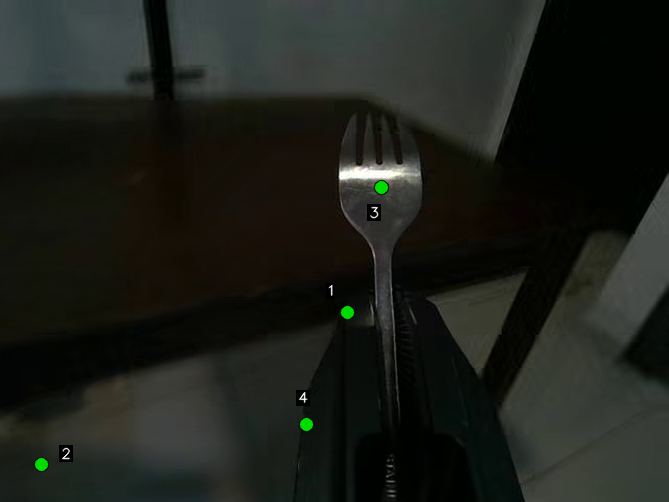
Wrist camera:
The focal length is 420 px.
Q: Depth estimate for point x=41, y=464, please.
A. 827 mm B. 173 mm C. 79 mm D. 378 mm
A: A.
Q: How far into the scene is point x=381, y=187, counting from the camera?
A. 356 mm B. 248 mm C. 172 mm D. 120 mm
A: D.
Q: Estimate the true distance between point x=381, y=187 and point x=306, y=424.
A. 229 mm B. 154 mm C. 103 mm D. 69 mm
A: D.
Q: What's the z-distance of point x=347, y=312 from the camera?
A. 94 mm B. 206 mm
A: A.
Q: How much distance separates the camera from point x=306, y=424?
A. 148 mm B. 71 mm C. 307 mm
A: B.
